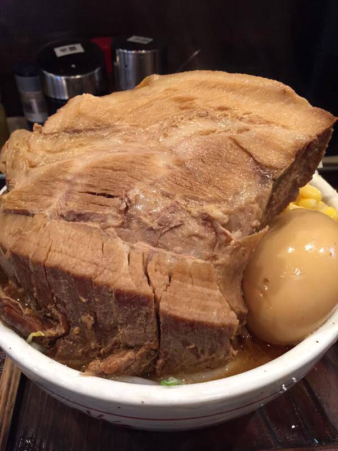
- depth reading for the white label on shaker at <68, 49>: 72 cm
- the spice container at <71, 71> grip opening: 8 cm
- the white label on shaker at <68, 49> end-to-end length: 3 cm
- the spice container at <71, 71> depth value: 70 cm
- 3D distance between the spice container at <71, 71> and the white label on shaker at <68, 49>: 3 cm
